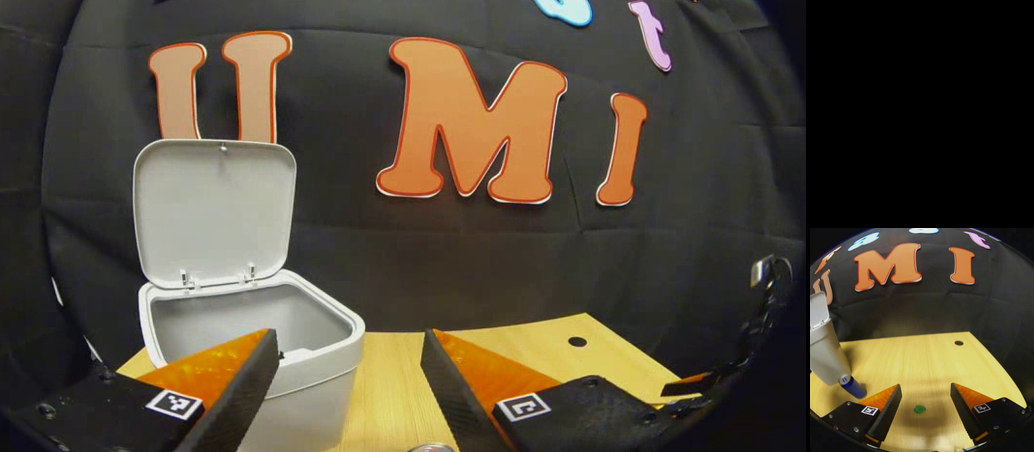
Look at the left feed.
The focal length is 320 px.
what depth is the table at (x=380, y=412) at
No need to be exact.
Its depth is about 47 cm.
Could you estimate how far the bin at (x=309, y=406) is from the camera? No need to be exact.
Roughly 27 cm.
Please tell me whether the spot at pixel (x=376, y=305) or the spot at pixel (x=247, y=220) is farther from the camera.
That would be the spot at pixel (x=376, y=305).
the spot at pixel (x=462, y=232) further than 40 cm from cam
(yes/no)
Yes.
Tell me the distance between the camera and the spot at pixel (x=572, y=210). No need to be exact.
64 cm from the camera.
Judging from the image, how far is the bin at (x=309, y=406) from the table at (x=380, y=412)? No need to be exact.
27 cm or so.
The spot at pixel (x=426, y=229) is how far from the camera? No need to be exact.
Around 60 cm.
